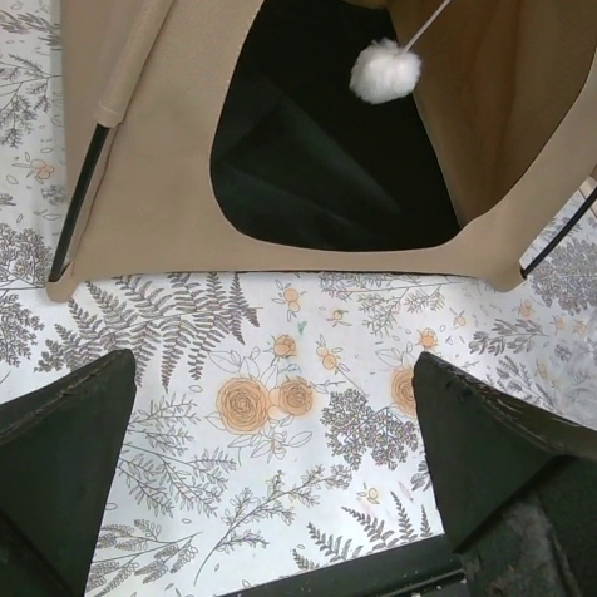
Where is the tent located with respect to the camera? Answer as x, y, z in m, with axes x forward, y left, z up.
[0.422, 0.043, 0.129]
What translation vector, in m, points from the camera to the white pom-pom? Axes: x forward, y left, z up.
[0.317, -0.070, 0.148]
